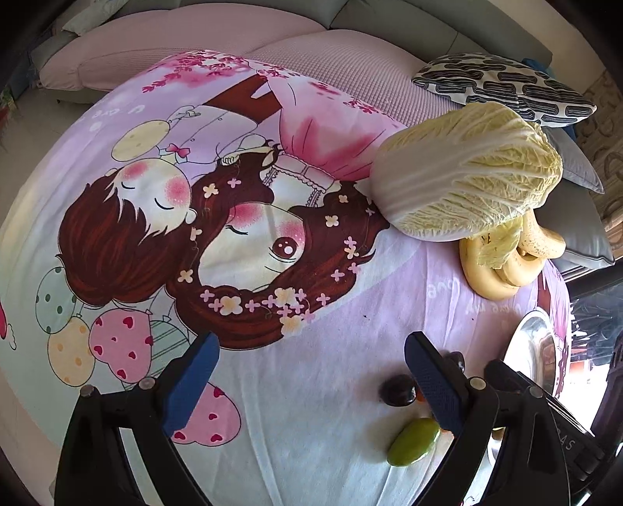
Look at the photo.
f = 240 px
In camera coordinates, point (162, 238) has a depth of 17.3 centimeters.
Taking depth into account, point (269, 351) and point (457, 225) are 17.9 centimeters apart.
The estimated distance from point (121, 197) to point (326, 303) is 20.8 centimeters.
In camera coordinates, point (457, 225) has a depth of 16.5 centimeters.
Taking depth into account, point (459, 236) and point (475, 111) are 11.0 centimeters apart.
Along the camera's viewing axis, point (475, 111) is 10.8 centimeters out.
